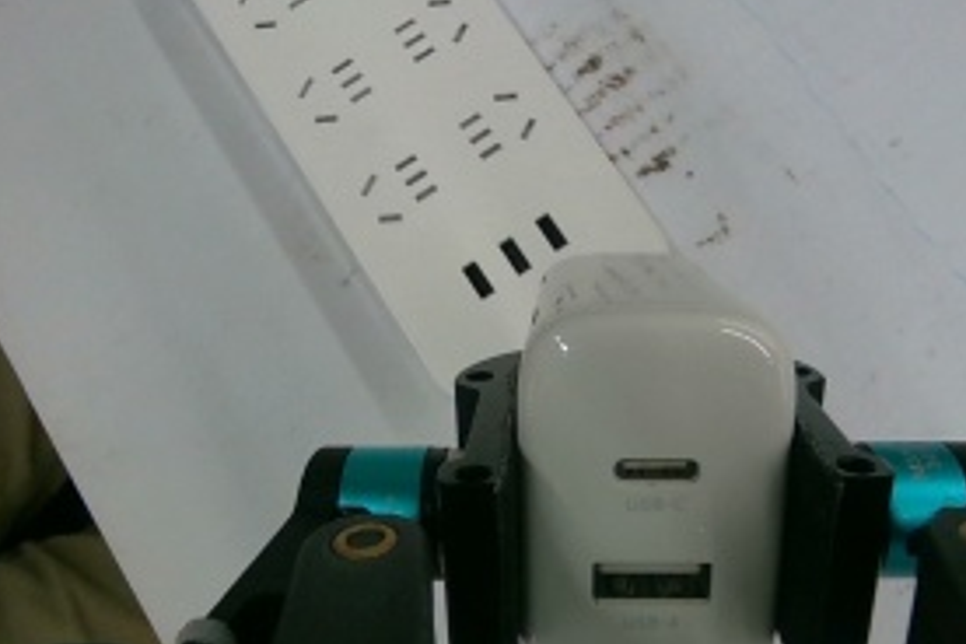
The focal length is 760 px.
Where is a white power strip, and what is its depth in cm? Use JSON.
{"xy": [467, 187], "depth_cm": 24.7}
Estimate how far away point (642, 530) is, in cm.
8.7
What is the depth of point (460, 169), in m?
0.248
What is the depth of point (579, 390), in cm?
8.3
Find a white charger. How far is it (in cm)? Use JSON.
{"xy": [659, 369], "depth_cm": 8.2}
